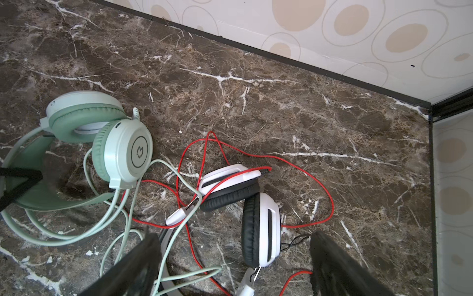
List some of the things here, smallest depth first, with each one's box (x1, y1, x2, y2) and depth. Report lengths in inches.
white and black headphones: [199, 164, 281, 268], 8.5 in
green headphones: [6, 91, 152, 211], 8.9 in

